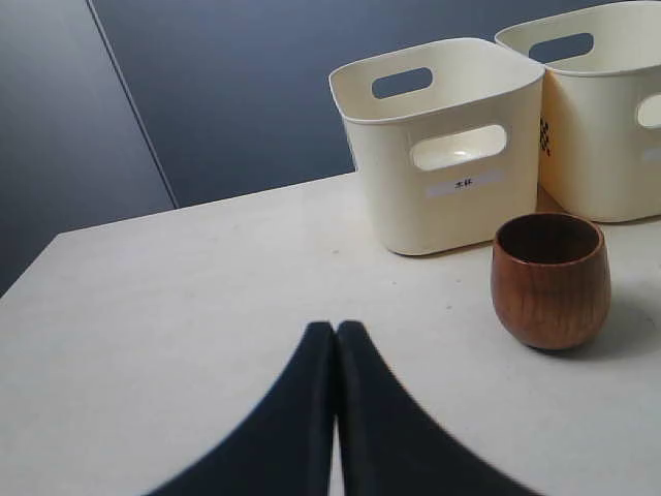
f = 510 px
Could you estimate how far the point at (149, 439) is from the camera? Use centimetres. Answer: 38.4
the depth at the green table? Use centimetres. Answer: green table not visible
